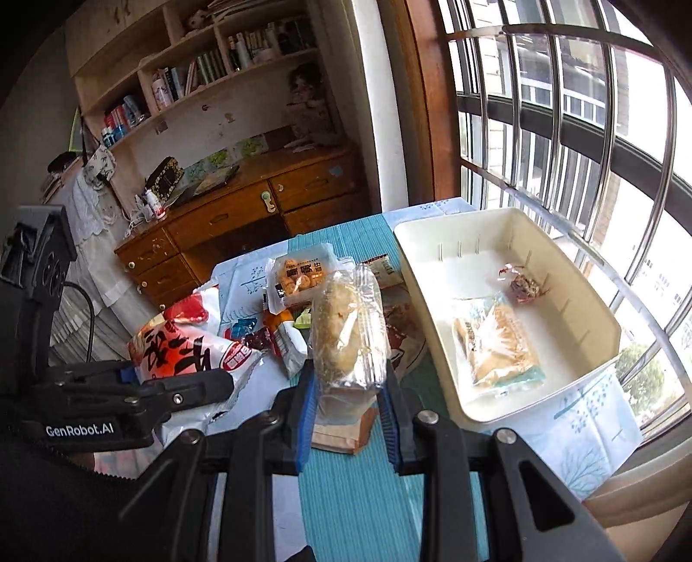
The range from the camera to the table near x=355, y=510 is 21.6 cm.
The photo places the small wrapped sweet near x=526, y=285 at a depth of 33.3 cm.
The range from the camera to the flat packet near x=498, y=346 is 28.4 cm.
